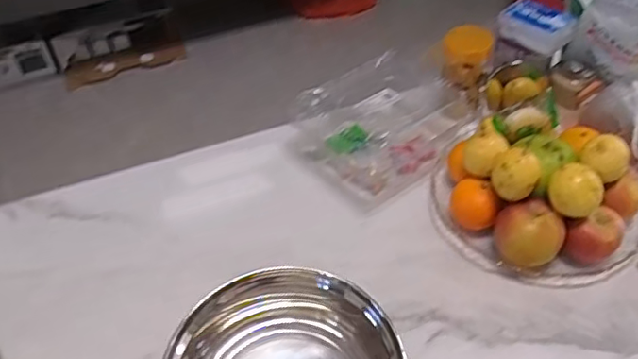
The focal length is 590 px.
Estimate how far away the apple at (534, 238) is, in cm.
64.5
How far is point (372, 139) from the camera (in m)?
0.727
